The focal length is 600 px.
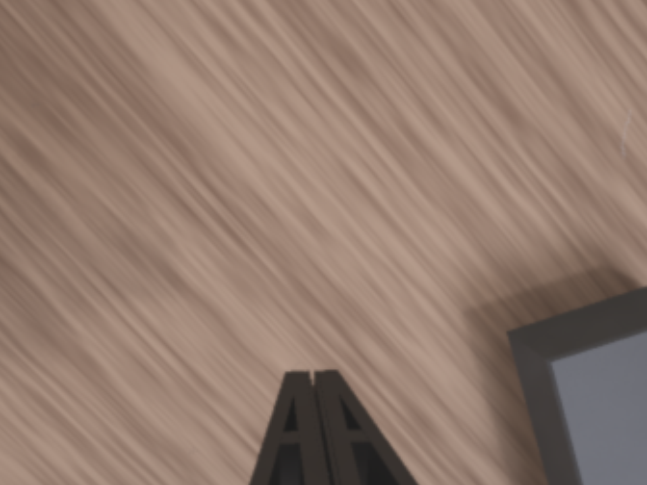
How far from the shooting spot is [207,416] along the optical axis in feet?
0.545

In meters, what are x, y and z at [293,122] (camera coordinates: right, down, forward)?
(-0.008, -0.031, 0.157)

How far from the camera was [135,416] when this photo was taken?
16.4cm

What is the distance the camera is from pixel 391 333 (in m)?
0.169

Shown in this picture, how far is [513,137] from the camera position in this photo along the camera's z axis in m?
0.165

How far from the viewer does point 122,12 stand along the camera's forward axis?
0.147m

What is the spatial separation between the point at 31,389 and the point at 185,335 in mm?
47

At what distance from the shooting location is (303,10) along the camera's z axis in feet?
0.502

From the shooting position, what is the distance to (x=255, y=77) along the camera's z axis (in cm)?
15.4

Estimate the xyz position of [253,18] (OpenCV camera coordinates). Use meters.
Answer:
(-0.018, -0.056, 0.152)

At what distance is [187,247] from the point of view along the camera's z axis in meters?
0.158
